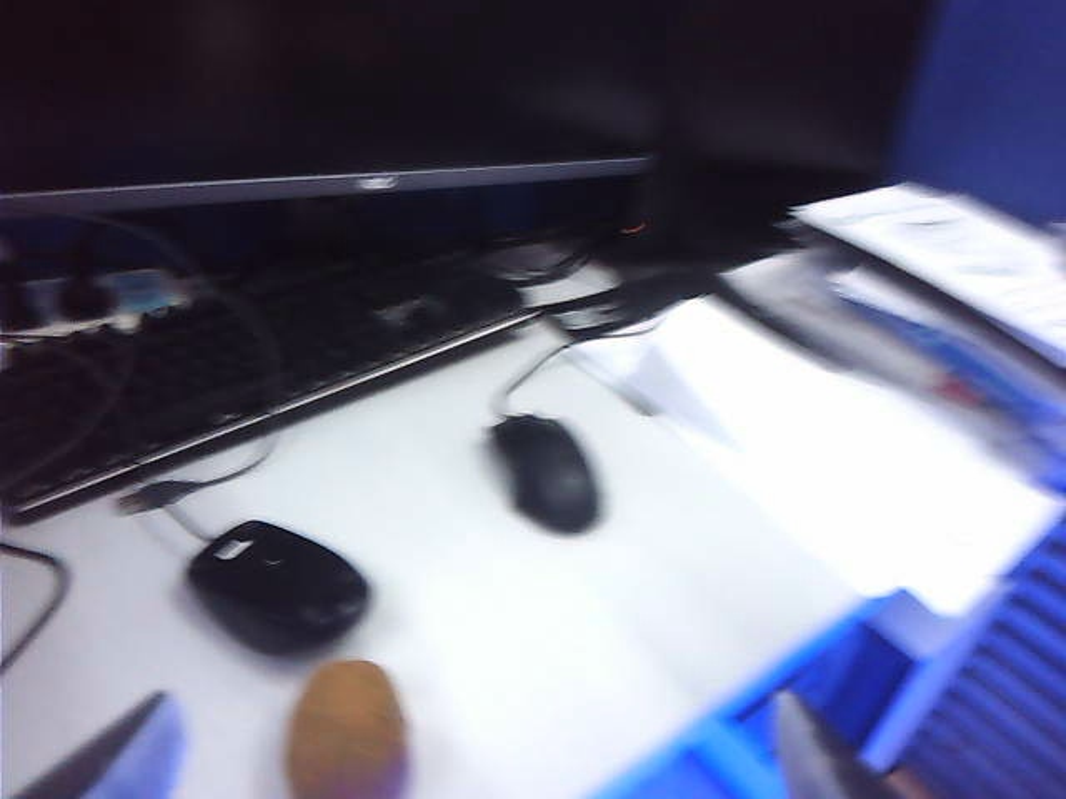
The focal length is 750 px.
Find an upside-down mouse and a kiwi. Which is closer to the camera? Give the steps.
Upside-down mouse: pixel (278, 586), depth ≈ 38.3 cm
Kiwi: pixel (347, 751), depth ≈ 30.2 cm
Comparison: 30.2 < 38.3
Answer: kiwi
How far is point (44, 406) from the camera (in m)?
0.472
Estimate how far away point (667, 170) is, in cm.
78.8
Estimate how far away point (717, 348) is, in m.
0.741
